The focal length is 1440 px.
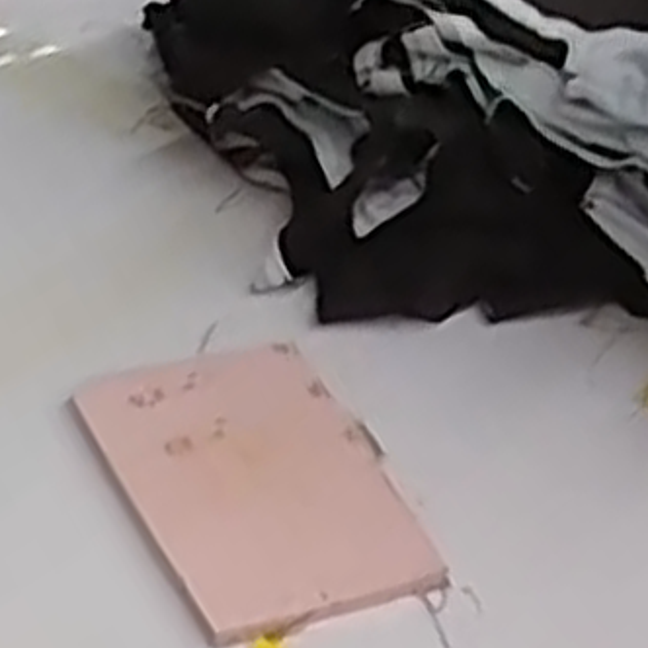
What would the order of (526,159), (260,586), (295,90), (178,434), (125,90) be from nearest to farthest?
(260,586)
(178,434)
(526,159)
(295,90)
(125,90)

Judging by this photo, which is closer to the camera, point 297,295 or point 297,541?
point 297,541

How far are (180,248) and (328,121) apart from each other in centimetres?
11.2

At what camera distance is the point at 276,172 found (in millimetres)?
857

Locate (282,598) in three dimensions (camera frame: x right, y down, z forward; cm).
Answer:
(-1.7, 11.1, 57.6)

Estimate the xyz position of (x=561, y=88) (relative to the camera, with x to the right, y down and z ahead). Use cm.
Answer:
(11.7, -11.6, 71.4)

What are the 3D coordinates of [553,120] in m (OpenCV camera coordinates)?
(0.115, -0.102, 0.725)

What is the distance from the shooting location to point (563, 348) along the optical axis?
74.4 cm

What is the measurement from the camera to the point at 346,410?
67.7 centimetres

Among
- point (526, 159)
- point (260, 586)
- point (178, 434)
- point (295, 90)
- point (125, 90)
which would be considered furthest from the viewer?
point (125, 90)

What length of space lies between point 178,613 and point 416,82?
33.6 centimetres

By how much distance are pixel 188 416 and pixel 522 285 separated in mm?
201

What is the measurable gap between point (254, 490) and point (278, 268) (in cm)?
16.8

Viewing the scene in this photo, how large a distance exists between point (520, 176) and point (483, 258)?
0.048m

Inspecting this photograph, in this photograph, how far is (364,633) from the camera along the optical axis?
0.569 m

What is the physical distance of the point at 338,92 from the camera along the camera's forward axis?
0.811 meters

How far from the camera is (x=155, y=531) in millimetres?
598

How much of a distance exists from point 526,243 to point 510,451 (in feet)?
0.421

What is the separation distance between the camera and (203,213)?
2.745 feet

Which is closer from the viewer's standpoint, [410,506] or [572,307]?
[410,506]

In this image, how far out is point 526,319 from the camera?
2.487ft

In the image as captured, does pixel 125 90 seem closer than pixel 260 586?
No

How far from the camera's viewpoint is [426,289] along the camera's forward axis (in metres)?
0.759
